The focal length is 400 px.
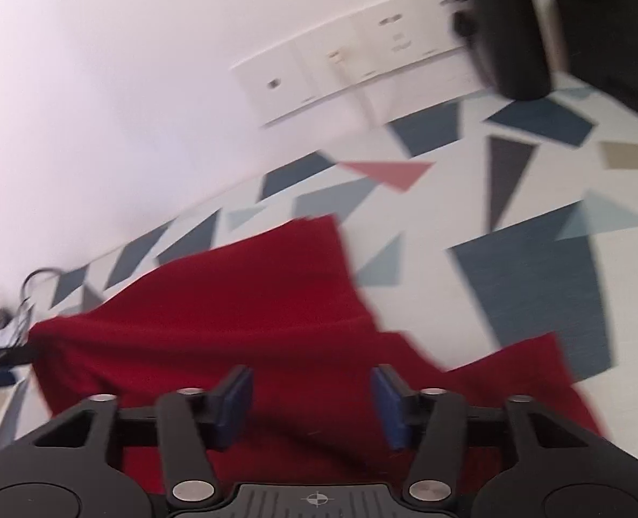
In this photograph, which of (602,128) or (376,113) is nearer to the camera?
(602,128)

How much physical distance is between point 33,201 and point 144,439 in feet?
2.222

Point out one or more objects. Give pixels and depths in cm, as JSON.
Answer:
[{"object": "garment", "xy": [235, 311], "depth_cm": 26.7}]

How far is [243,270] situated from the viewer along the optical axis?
0.281m

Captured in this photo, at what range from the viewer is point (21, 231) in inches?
23.47

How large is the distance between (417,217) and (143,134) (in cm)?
40.4

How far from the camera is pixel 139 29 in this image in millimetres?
425

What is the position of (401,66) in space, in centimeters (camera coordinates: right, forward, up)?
(10.7, 47.1, 24.9)

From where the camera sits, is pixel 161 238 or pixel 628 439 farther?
pixel 161 238

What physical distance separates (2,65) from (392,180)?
1.958ft

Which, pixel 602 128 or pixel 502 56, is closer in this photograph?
pixel 602 128

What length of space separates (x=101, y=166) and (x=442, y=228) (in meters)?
0.501

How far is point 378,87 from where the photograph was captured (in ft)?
1.608

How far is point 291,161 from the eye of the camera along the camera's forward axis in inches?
21.61

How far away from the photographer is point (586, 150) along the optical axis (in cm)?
30.5

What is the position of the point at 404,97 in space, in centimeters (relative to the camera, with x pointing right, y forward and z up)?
(11.4, 49.7, 21.6)

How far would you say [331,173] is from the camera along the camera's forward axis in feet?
1.532

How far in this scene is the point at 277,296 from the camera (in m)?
0.270
